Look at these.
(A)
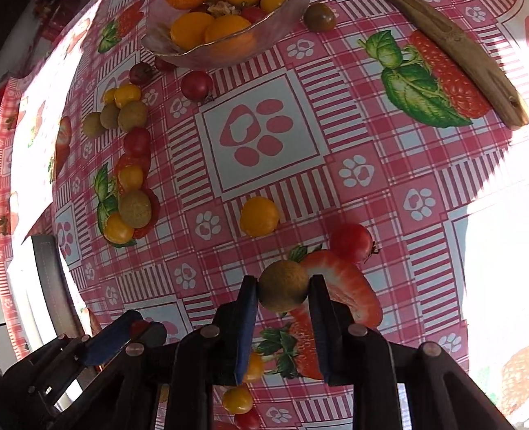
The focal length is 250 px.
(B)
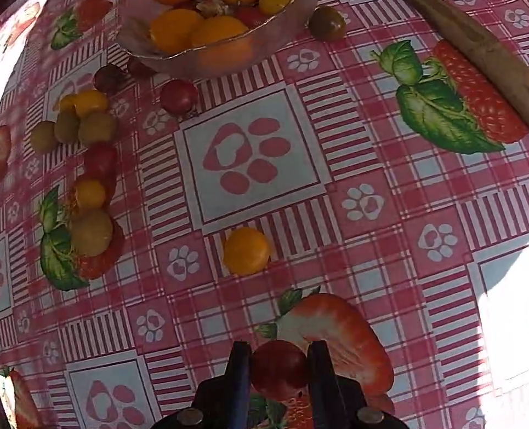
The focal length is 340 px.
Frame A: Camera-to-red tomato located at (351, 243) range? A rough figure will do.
12 centimetres
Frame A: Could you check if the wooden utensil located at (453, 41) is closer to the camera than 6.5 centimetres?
no
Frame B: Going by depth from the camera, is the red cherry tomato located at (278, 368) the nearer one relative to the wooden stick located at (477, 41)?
yes
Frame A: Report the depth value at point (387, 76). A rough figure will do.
13 centimetres
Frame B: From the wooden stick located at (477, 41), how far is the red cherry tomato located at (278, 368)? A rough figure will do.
21 centimetres
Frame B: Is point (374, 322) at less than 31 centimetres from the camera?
yes
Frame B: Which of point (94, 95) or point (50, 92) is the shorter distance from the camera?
point (94, 95)
